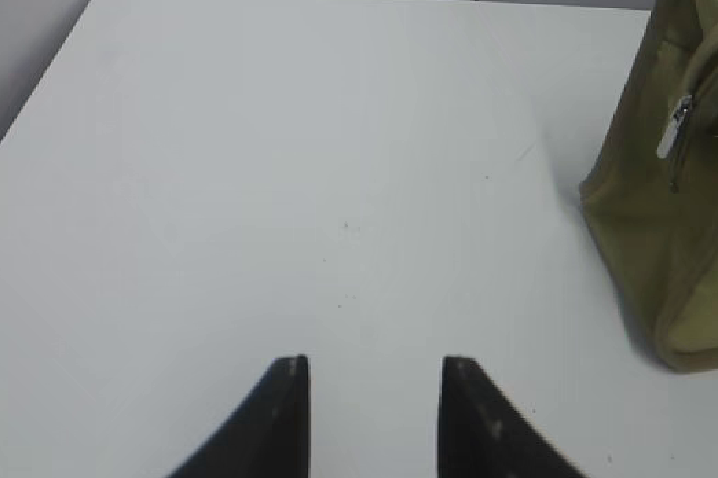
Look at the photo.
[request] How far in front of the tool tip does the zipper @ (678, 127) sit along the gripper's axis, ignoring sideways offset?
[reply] 268 millimetres
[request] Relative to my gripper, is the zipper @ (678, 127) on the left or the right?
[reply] right
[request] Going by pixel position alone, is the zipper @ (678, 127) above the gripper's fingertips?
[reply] yes
